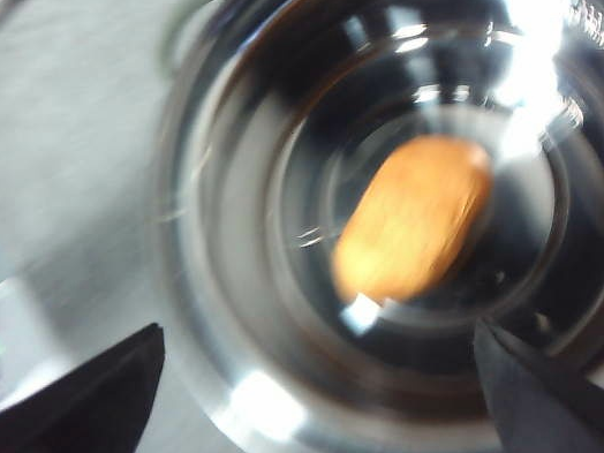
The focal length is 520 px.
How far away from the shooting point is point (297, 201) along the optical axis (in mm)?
316

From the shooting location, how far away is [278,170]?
315mm

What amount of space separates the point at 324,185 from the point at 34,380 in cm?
28.7

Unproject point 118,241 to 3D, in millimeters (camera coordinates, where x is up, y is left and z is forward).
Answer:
(-12, 144, 416)

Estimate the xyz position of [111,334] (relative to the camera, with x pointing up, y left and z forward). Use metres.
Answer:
(-0.082, 0.144, 0.403)

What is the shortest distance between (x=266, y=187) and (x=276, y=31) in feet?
0.299

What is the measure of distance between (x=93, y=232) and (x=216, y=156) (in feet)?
0.656

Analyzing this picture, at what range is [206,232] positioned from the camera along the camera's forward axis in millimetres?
259

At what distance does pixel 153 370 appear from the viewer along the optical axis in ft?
0.386

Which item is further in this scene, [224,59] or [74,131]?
[74,131]

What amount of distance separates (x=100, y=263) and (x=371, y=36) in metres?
0.274

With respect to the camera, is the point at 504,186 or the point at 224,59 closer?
the point at 224,59

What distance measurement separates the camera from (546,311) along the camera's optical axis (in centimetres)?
25.7

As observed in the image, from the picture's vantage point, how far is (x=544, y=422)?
0.094m

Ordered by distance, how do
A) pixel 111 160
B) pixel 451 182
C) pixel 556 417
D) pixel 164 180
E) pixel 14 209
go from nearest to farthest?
pixel 556 417 < pixel 451 182 < pixel 164 180 < pixel 111 160 < pixel 14 209

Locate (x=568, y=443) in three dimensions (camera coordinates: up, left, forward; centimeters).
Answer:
(-3.6, -4.4, 8.6)

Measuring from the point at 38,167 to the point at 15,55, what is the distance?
0.391 feet

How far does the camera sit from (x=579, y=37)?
22.3cm

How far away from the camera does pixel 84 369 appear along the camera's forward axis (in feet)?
0.333

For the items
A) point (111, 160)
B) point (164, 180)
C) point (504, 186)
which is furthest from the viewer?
point (111, 160)

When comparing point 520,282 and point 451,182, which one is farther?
point 520,282

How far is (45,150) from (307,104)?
0.271 metres

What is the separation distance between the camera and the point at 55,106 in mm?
462
